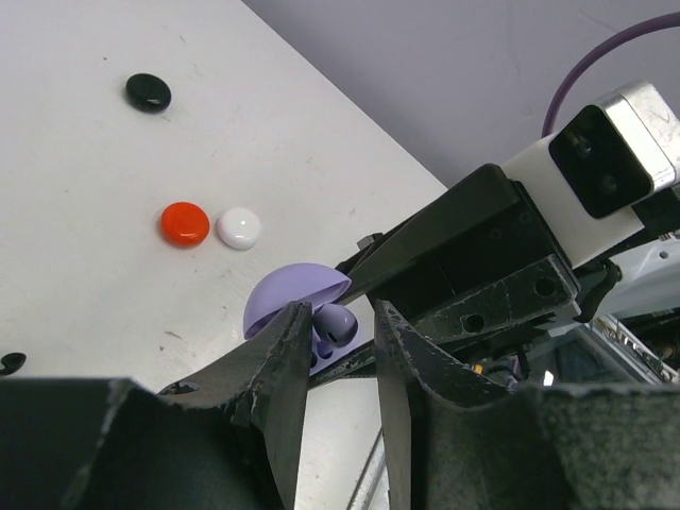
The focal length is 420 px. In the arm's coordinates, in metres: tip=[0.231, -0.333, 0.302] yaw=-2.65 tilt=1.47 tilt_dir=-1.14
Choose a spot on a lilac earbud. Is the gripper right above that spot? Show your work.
Lilac earbud: pixel (336, 324)
Spot straight below the gripper: (318, 327)
Offset right in the image ≈ 0.007 m
Offset up in the image ≈ 0.002 m
Image right, in the arm's axes = (cos(yaw), sin(yaw)) = (cos(-2.65), sin(-2.65)) = (-0.882, -0.472)
Image up, in the arm's axes = (-sin(yaw), cos(yaw)) = (0.472, -0.882)
Move = offset right · image right + offset up · image up = 0.007 · (-0.882, -0.472) + 0.002 · (0.472, -0.882) = (-0.005, -0.005) m
New position = tip + move = (0.231, -0.333) + (-0.005, -0.005) = (0.226, -0.338) m
Distance to move = √((-0.005)² + (-0.005)²) = 0.007 m
Lined up (within 0.02 m)? 0.007 < 0.02, so yes
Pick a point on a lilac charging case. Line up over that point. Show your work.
Lilac charging case: pixel (315, 284)
Spot straight below the gripper: (318, 327)
Offset right in the image ≈ -0.009 m
Offset up in the image ≈ 0.011 m
Image right, in the arm's axes = (cos(yaw), sin(yaw)) = (cos(-2.65), sin(-2.65)) = (-0.882, -0.472)
Image up, in the arm's axes = (-sin(yaw), cos(yaw)) = (0.472, -0.882)
Move = offset right · image right + offset up · image up = -0.009 · (-0.882, -0.472) + 0.011 · (0.472, -0.882) = (0.013, -0.005) m
New position = tip + move = (0.231, -0.333) + (0.013, -0.005) = (0.244, -0.338) m
Distance to move = √(0.013² + (-0.005)²) = 0.014 m
Lined up before the move (within 0.02 m)? 0.014 < 0.02, so yes
